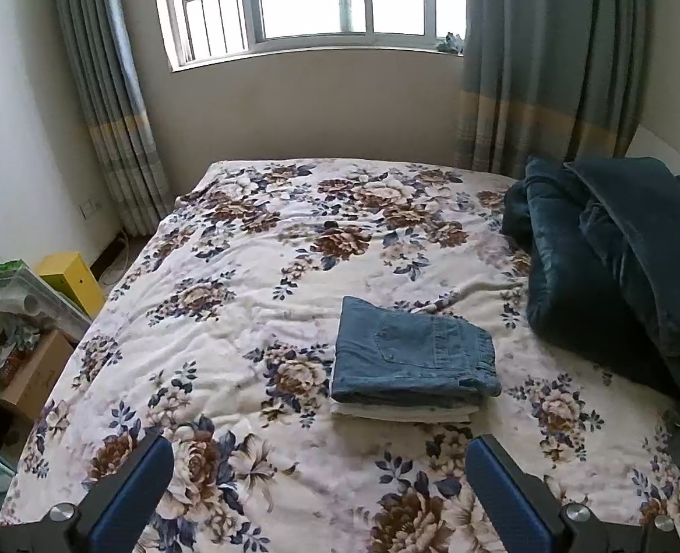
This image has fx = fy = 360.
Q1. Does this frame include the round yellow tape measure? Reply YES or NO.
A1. NO

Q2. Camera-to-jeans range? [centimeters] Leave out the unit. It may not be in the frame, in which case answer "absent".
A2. 62.3

